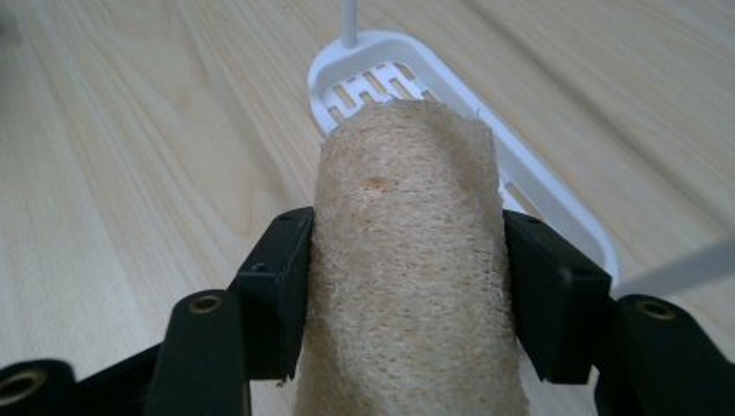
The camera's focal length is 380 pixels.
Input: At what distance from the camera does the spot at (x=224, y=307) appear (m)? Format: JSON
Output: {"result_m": 0.064}
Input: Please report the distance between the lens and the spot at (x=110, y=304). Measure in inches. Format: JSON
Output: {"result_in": 5.7}
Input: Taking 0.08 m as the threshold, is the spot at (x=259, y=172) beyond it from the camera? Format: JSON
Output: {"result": true}
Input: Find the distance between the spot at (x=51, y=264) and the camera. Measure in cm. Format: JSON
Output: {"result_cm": 15.1}
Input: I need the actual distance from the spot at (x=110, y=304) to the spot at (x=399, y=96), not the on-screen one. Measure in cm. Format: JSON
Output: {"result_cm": 15.7}
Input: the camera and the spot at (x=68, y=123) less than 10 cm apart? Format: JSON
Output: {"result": false}
